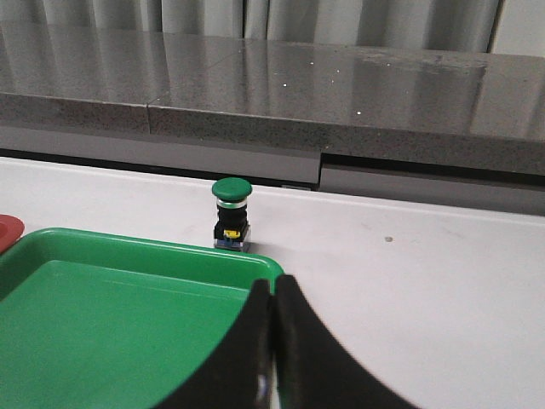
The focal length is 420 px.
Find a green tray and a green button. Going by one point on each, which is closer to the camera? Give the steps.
Green tray: pixel (111, 319), depth: about 34.4 cm
Green button: pixel (230, 189), depth: about 39.1 cm
Compare the depths: 34.4 < 39.1
Closer to the camera: green tray
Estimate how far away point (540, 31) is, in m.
0.944
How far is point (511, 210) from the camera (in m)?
0.523
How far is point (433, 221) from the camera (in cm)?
49.7
